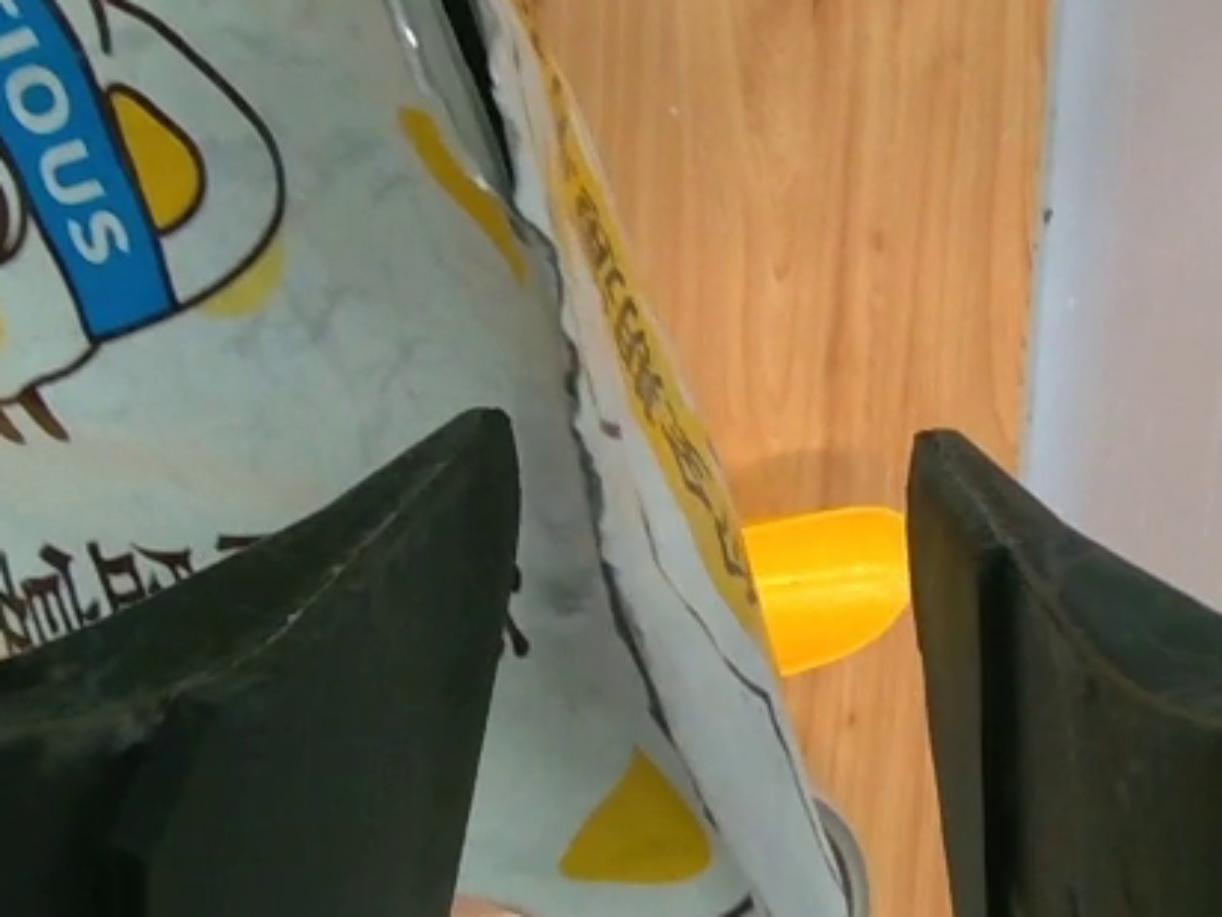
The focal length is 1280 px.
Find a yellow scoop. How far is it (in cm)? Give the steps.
Pixel: (829, 559)
Edge pixels: (820, 514), (848, 654)
Size in pixels = √((848 − 820)² + (654 − 514)²) = 143 px
True size ≈ 5.5 cm
Depth = focal length × true size / size in pixels = 1280 × 5.5 / 143 = 49.2 cm
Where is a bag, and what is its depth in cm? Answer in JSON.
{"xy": [66, 99], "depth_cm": 15.8}
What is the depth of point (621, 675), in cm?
16.1
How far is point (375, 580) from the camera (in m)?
0.097
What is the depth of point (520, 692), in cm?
16.5
